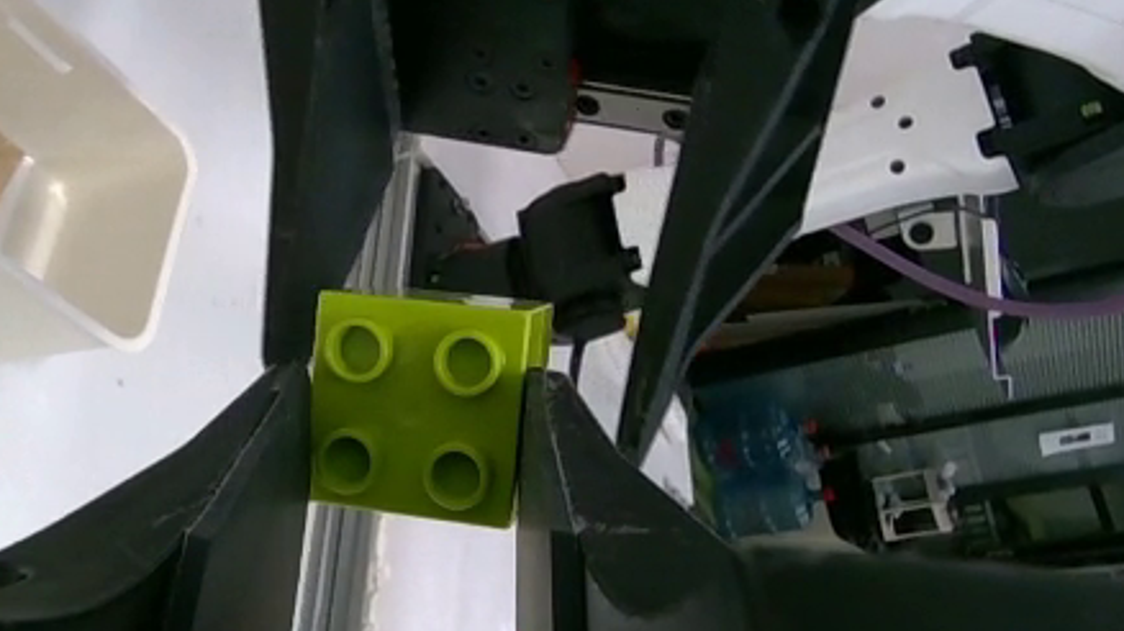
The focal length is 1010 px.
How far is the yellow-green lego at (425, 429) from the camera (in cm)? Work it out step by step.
Actual span ~ 3.2 cm
Endpoints: (418, 515), (436, 298)
Span in the image = sqrt((436 - 418)**2 + (515 - 298)**2) = 218 px
Distance from the camera = focal length * actual span / span in the image = 1010 * 3.2 / 218 = 14.8 cm
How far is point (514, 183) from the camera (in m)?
0.85
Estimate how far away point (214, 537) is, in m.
0.08
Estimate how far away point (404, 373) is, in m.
0.15
